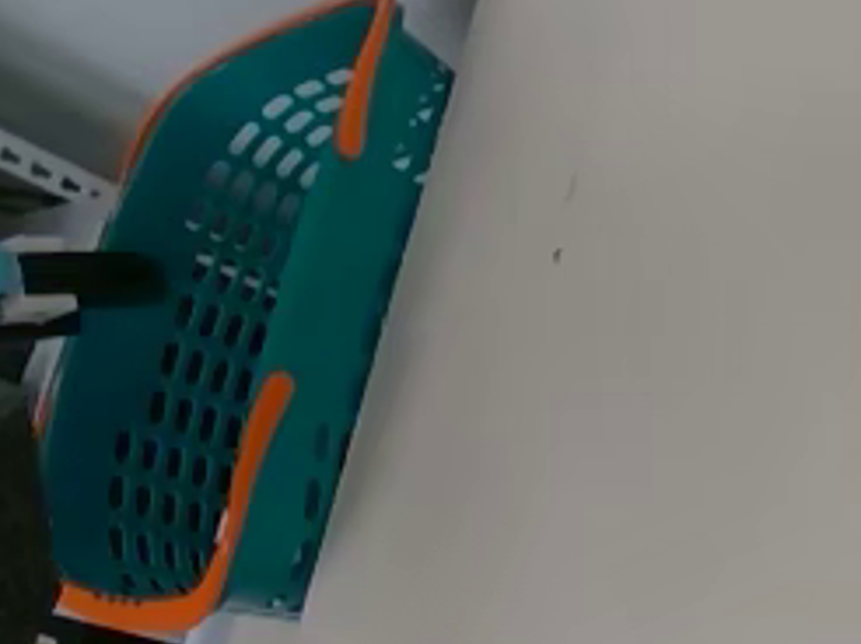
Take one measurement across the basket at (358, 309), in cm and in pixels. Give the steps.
Actual span ≈ 39.3 cm
Edge pixels: (140, 631), (316, 11)
Apparent span = √((316 - 140)² + (631 - 11)²) = 644 px
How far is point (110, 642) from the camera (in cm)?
151.1
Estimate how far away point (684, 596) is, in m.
0.54
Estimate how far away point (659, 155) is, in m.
0.64
